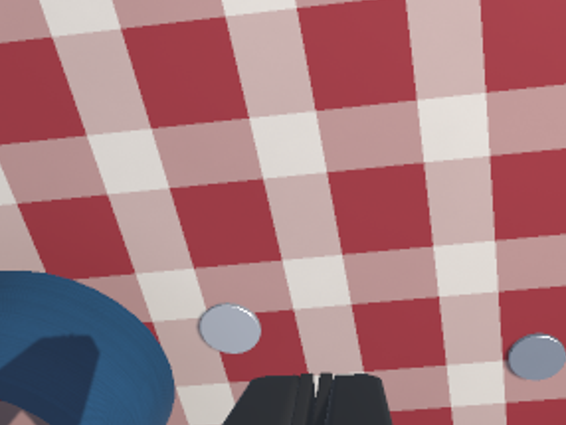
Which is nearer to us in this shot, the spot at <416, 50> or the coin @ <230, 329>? spot at <416, 50>
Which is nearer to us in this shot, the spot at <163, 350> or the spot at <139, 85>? spot at <139, 85>
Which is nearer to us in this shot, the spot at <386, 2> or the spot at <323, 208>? spot at <386, 2>
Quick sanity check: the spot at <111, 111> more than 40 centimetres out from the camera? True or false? false
